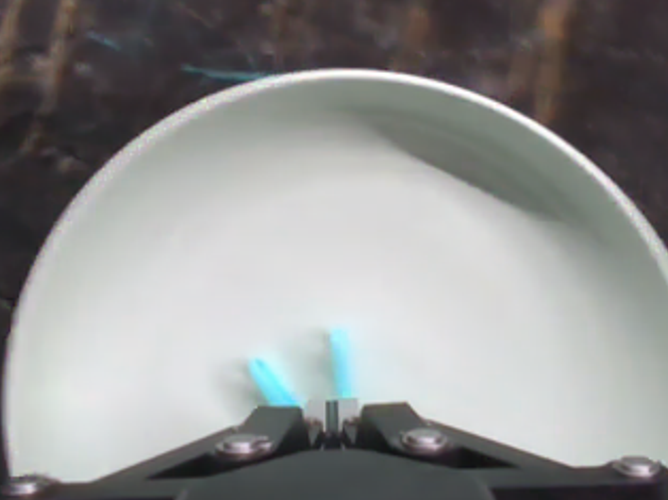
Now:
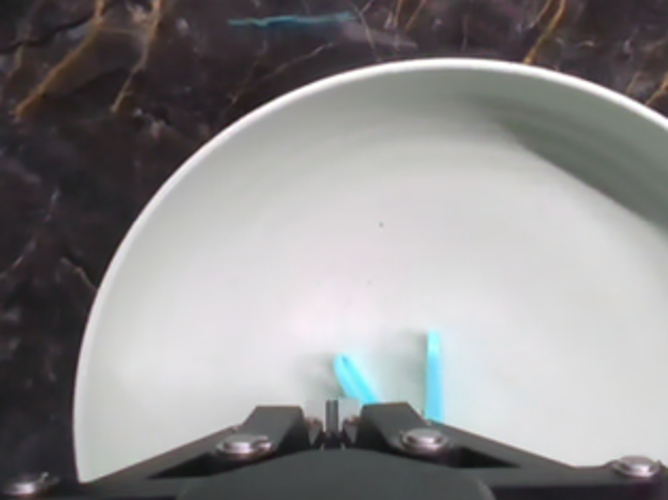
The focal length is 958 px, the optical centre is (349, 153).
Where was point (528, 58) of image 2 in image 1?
[394, 68]
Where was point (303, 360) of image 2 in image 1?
[220, 368]
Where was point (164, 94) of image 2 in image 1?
[71, 132]
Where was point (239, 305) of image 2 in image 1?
[153, 319]
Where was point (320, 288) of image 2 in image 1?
[227, 296]
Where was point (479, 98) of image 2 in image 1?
[349, 109]
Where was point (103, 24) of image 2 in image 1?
[8, 74]
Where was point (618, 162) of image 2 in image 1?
[478, 155]
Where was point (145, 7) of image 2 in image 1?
[45, 55]
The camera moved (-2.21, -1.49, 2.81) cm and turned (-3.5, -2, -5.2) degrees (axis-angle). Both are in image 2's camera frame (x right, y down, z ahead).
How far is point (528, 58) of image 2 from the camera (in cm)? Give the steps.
In image 1: (394, 68)
Lens distortion: small
Corrected for the turn = (394, 68) rotated by (3.5, 2, 5.2) degrees = (438, 14)
Disparity in x = 438 - 528 = -90 px
Pixels from centre = 438 - 349 = 89 px
Depth = (focal length * move right - pixels from centre * move ahead) / disparity = (958 * (-2.21) - 89 * 2.81) / (-90) = (-2117.18 - 250.09) / (-90) = -2367.27 / (-90) = 26.3 cm
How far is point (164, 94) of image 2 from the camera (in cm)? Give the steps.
In image 1: (71, 132)
Lens distortion: small
Corrected for the turn = (71, 132) rotated by (3.5, 2, 5.2) degrees = (112, 50)
Disparity in x = 112 - 164 = -52 px
Pixels from centre = 112 - 349 = -237 px
Depth = (focal length * move right - pixels from centre * move ahead) / disparity = (958 * (-2.21) - (-237) * 2.81) / (-52) = (-2117.18 - (-665.97)) / (-52) = -1451.21 / (-52) = 27.9 cm
